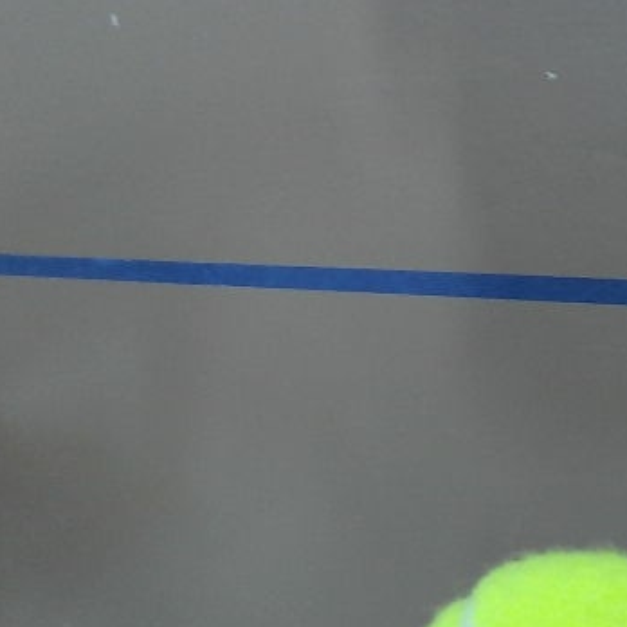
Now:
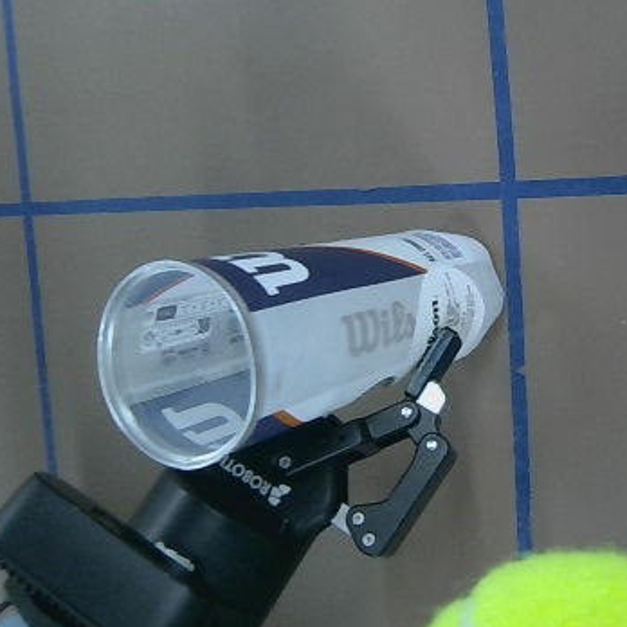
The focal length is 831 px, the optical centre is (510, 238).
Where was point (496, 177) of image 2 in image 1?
out of view
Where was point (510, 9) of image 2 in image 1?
out of view
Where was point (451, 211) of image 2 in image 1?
out of view
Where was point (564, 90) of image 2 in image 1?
out of view
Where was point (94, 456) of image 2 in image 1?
out of view
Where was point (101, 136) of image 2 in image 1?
out of view
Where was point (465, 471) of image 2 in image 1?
out of view
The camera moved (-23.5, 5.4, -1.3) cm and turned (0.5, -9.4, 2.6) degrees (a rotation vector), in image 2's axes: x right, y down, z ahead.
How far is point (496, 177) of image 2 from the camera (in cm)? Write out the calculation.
In image 1: out of view, so can't triangulate
Estimated depth ≈ 47.3 cm
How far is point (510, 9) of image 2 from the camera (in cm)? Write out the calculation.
In image 1: out of view, so can't triangulate
Estimated depth ≈ 46.0 cm
